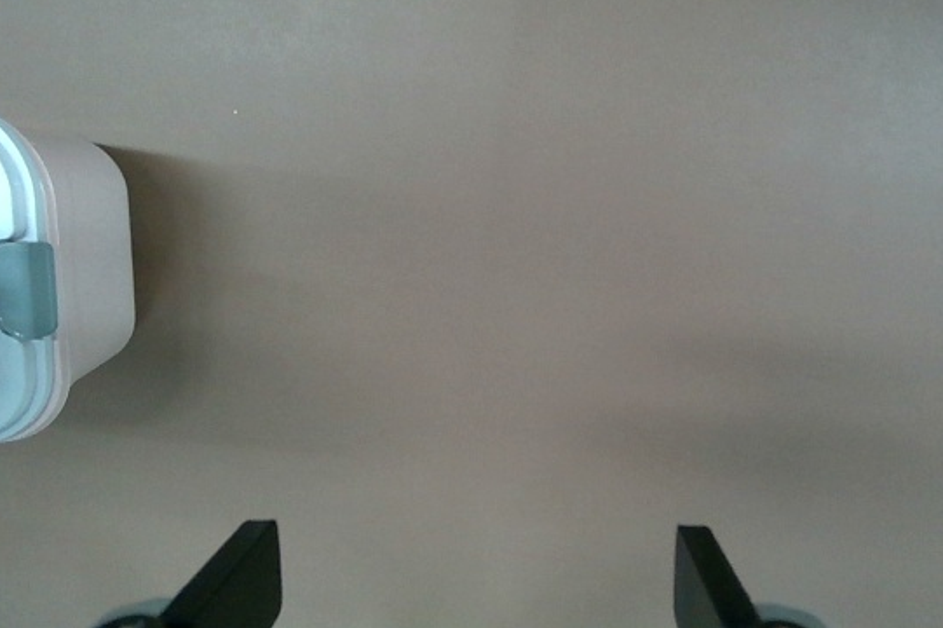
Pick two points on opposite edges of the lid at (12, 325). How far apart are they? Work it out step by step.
Actual size ≈ 21.2 cm
Edge pixels: (12, 129), (12, 438)
Size in pixels = 438 − 129 = 309 px
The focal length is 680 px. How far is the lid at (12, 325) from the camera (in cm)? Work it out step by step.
Distance from the camera = focal length × actual size / size in pixels = 680 × 21.2 / 309 = 46.7 cm
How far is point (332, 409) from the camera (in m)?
0.626
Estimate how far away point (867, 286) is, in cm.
59.4
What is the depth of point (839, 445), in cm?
62.7
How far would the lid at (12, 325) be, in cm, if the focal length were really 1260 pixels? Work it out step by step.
Distance from the camera = focal length × actual size / size in pixels = 1260 × 21.2 / 309 = 86.4 cm
